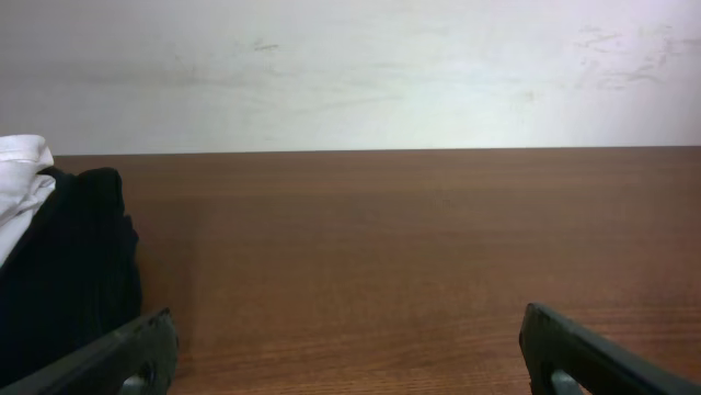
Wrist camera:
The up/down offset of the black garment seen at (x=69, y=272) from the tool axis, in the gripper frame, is 3.5 inches down.
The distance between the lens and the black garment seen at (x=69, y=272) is 10.1 inches.
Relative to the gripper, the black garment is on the left.
